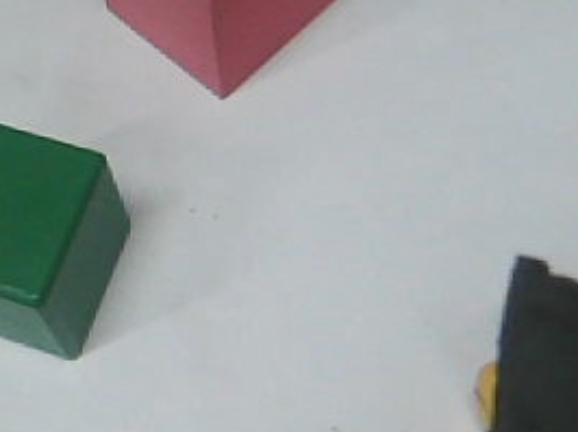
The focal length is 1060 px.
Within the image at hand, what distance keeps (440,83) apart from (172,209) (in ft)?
0.322

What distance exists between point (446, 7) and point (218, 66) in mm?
87

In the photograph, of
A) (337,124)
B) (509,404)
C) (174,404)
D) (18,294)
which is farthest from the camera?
(337,124)

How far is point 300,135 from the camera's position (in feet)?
1.163

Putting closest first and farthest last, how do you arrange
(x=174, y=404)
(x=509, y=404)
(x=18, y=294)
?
(x=509, y=404)
(x=18, y=294)
(x=174, y=404)

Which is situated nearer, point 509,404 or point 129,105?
point 509,404

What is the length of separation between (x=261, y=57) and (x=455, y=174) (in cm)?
7.4

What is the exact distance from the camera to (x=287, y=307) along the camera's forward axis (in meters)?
0.329

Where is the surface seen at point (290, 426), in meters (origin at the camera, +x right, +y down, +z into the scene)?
(0.000, 0.059, 0.314)

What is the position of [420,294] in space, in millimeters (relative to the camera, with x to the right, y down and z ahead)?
(38, 23, 330)

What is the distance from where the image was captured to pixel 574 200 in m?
0.341

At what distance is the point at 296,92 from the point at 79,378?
0.390 feet

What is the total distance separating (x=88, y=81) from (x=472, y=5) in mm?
135

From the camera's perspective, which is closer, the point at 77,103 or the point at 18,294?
the point at 18,294

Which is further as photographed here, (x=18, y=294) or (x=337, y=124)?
(x=337, y=124)

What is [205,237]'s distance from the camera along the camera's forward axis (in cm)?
33.9

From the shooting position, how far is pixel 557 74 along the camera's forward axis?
1.184ft

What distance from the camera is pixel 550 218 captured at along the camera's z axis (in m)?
0.339

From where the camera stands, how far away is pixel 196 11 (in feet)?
1.052

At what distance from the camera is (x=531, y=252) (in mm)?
335

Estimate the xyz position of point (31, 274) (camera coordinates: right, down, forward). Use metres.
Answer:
(-0.069, 0.016, 0.282)

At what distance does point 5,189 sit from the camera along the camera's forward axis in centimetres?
29.3
